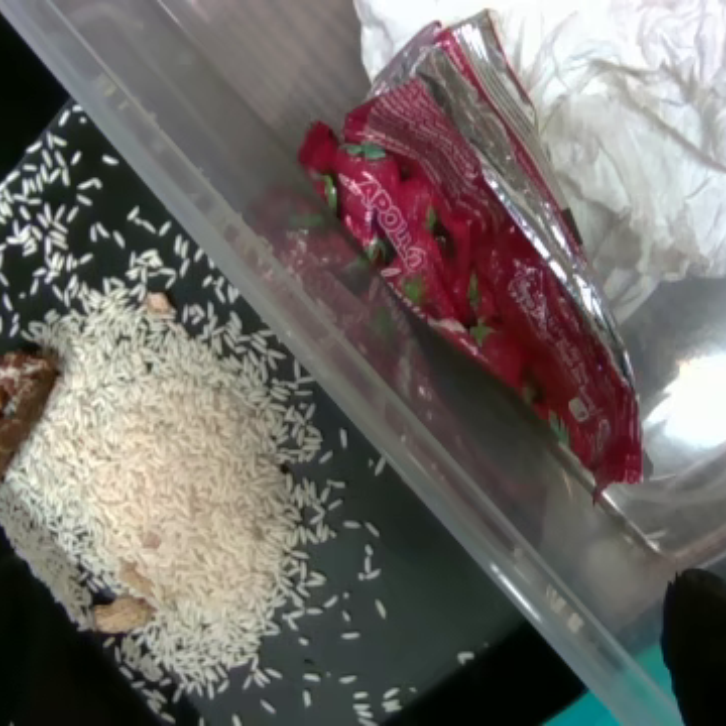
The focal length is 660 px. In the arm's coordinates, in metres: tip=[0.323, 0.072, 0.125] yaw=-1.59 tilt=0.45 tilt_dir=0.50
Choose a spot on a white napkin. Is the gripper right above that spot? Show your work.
White napkin: pixel (690, 103)
Spot straight below the gripper: (440, 439)
Offset right in the image ≈ 0.064 m
Offset up in the image ≈ 0.095 m
Image right, in the arm's axes = (cos(yaw), sin(yaw)) = (cos(-1.59), sin(-1.59)) = (-0.019, -1.000)
Image up, in the arm's axes = (-sin(yaw), cos(yaw)) = (1.000, -0.019)
Move = offset right × image right + offset up × image up = 0.064 × (-0.019, -1.000) + 0.095 × (1.000, -0.019) = (0.094, -0.066) m
Goal = tip + move = (0.323, 0.072) + (0.094, -0.066) = (0.417, 0.006) m
Distance to move = √(0.094² + (-0.066)²) = 0.115 m
Lined up (within 0.02 m)? 0.115 ≥ 0.02, so no
